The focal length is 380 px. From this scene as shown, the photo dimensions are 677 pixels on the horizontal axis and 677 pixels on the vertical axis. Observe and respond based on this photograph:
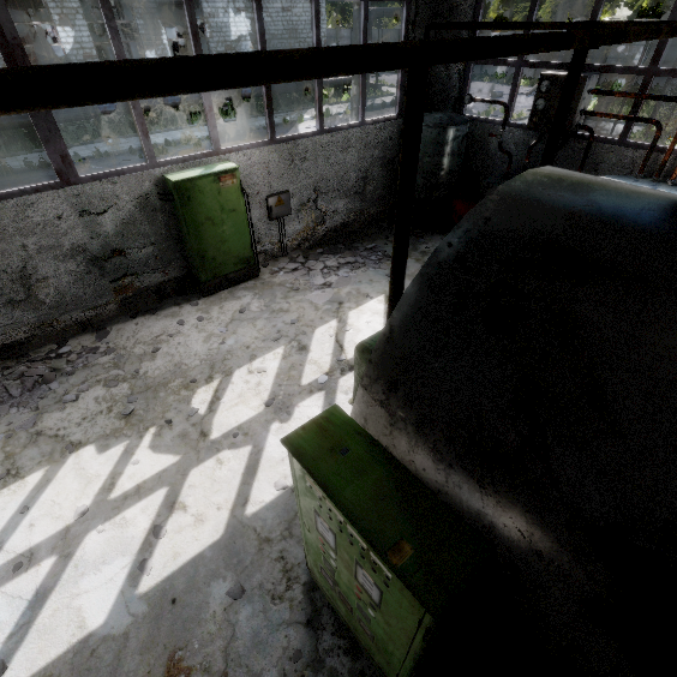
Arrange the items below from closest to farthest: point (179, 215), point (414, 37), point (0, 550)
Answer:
point (0, 550)
point (179, 215)
point (414, 37)

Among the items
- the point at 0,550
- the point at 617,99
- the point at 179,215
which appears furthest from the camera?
the point at 617,99

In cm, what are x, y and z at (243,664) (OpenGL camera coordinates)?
(-91, -309, -361)

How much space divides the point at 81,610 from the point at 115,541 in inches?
26.9

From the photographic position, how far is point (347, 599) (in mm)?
3212

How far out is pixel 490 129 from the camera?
966 centimetres

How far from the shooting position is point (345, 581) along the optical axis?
119 inches

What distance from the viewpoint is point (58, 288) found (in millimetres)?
6959

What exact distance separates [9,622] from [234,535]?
90.6 inches

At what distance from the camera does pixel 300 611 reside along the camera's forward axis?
393cm

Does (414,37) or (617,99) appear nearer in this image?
(414,37)

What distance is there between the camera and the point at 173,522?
465 cm

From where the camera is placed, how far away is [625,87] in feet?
98.6

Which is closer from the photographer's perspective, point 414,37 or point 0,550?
point 0,550

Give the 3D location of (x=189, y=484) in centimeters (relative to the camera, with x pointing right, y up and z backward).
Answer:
(-197, -193, -504)

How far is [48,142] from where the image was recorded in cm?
595

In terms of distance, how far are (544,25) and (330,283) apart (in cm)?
643

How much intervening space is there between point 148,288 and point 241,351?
2.73m

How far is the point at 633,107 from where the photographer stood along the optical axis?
24.5ft

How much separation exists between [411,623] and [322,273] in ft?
25.1

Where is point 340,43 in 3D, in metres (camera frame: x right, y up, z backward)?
(0.21, 39.93, -52.37)

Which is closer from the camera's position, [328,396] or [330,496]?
[330,496]

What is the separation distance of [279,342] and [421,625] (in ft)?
18.3
